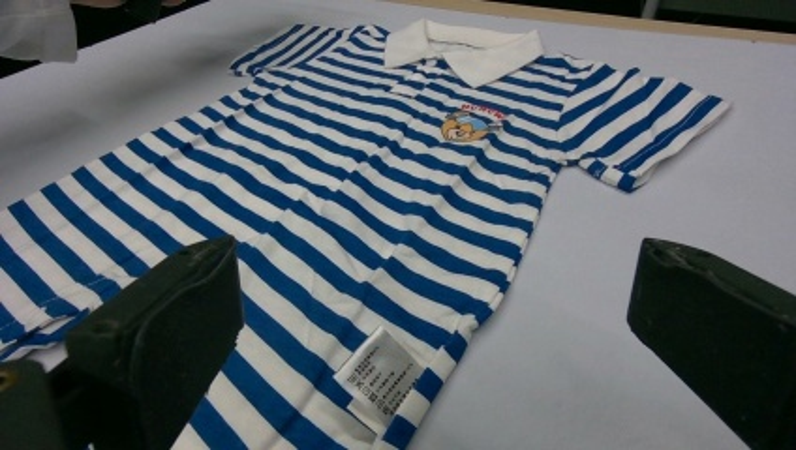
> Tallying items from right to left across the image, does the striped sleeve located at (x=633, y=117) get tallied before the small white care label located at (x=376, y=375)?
Yes.
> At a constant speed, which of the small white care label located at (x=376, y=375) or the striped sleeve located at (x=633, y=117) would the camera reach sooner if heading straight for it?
The small white care label.
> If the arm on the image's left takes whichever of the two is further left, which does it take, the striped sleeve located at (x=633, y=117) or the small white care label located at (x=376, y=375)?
The small white care label.
